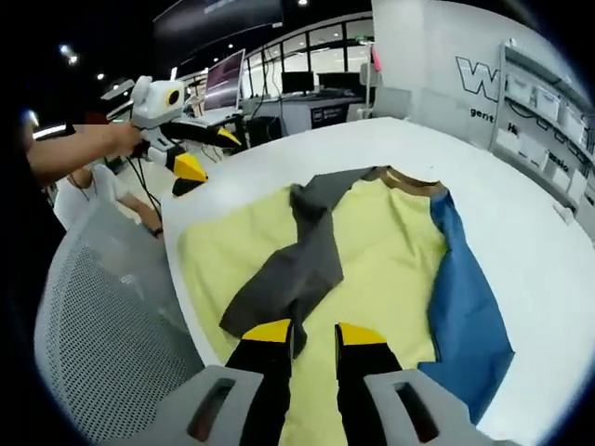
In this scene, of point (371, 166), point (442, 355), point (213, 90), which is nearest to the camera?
point (442, 355)

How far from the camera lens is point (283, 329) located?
0.297ft

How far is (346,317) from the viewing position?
0.179 m

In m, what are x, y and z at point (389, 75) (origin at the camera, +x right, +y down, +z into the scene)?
(1.020, -1.983, 1.739)

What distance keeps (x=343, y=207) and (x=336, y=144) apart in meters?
0.338

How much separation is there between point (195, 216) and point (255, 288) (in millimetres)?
237

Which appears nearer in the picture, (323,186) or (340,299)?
(340,299)

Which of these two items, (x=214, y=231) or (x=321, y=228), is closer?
(x=321, y=228)

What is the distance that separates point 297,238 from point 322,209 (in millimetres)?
51

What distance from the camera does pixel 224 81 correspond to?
1.748 feet

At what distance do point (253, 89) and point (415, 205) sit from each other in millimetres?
6457

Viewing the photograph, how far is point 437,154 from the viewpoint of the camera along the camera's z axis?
1.636 ft

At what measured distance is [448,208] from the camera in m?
0.261

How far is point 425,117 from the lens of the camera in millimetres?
1082

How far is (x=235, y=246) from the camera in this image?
0.857 ft

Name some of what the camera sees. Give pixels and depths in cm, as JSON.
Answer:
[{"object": "grey sleeve", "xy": [293, 269], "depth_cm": 19.1}]

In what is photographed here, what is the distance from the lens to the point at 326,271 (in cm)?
19.9

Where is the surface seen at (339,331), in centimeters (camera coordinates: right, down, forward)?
(1.7, 5.3, 9.4)
